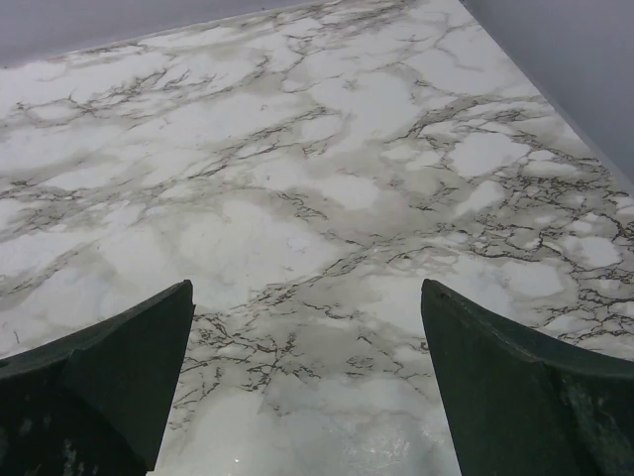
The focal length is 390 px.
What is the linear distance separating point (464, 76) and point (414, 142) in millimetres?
94

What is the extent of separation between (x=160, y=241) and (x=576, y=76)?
1.159 ft

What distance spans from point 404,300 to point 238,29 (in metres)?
0.358

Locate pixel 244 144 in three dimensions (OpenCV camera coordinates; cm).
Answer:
(-6.1, -7.7, 31.1)

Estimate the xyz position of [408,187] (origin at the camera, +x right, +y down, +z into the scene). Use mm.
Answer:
(61, -37, 269)

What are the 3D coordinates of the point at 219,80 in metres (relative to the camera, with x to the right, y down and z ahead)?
(-0.095, -0.151, 0.365)

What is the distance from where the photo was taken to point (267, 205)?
0.272 metres

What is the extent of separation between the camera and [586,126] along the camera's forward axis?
1.006 feet

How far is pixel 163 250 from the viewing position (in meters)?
0.258

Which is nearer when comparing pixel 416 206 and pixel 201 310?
pixel 201 310

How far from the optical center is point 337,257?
0.243m

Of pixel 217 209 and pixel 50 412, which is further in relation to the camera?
pixel 217 209

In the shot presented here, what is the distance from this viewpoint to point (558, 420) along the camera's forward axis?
62 millimetres

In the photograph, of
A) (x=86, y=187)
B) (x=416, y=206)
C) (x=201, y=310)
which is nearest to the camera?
(x=201, y=310)

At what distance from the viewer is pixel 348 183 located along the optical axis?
0.276m

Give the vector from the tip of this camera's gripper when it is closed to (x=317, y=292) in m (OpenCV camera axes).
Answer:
(0.004, 0.011, 0.081)

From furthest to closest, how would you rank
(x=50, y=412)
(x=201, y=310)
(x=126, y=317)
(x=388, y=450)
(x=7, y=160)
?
(x=7, y=160), (x=201, y=310), (x=388, y=450), (x=126, y=317), (x=50, y=412)

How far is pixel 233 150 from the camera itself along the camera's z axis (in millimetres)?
308

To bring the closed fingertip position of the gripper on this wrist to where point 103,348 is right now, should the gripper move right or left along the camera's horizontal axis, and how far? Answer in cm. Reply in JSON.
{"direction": "left", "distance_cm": 4.5}

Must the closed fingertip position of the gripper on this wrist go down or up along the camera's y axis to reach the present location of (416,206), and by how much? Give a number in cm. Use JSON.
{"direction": "up", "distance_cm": 4.2}

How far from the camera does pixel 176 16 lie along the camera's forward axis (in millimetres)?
436

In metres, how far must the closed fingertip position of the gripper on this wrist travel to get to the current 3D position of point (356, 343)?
0.076

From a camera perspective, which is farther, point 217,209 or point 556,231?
point 217,209

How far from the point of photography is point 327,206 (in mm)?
266

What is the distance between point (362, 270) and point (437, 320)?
110mm

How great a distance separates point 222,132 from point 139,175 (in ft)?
0.244

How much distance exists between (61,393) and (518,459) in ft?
0.300
